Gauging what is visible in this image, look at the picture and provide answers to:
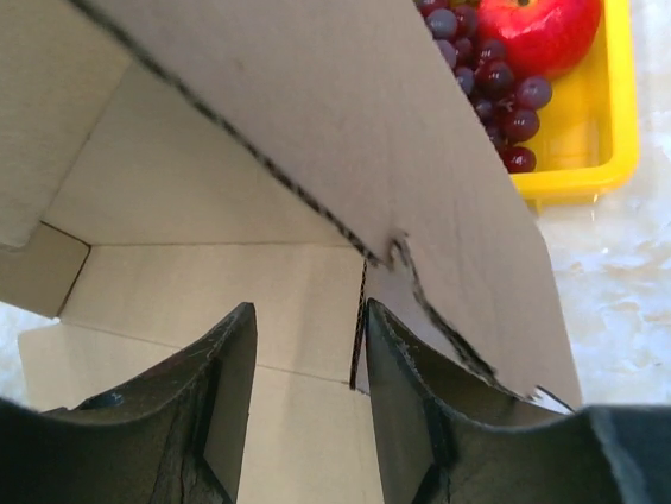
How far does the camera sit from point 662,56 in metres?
0.311

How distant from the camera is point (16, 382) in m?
0.521

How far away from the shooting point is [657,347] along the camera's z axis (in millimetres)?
265

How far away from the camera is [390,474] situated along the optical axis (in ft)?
0.324

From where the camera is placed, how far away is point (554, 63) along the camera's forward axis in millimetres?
298

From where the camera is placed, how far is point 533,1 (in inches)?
11.31

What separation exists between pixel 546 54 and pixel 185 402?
307 mm

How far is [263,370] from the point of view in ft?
0.704

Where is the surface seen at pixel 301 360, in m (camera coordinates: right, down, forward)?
(-0.015, 0.048, 0.204)

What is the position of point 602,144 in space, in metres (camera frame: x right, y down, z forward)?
(0.163, -0.066, 0.286)

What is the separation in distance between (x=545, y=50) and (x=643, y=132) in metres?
0.084

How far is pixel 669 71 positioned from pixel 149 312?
14.38 inches

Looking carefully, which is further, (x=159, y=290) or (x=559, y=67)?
(x=559, y=67)

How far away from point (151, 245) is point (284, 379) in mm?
141

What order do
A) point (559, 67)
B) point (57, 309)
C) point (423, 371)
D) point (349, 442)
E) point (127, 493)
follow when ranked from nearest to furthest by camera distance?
point (127, 493) < point (423, 371) < point (349, 442) < point (559, 67) < point (57, 309)

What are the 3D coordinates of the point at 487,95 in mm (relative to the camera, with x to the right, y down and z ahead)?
(94, -97, 288)

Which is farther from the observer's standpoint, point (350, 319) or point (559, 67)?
point (559, 67)

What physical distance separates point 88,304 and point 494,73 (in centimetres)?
30.6

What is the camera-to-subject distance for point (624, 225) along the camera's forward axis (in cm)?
29.1

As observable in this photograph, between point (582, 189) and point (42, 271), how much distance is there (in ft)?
1.139

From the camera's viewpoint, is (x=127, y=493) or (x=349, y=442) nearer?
(x=127, y=493)

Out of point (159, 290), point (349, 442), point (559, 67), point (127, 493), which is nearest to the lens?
point (127, 493)

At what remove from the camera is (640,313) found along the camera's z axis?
0.896 ft
